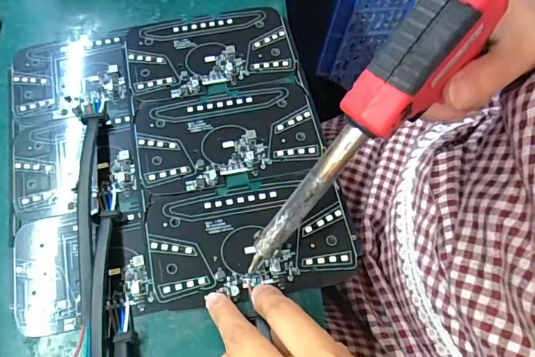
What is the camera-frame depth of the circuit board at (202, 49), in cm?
34.6
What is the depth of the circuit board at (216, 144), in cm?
31.4
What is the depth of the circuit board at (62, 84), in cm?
34.6
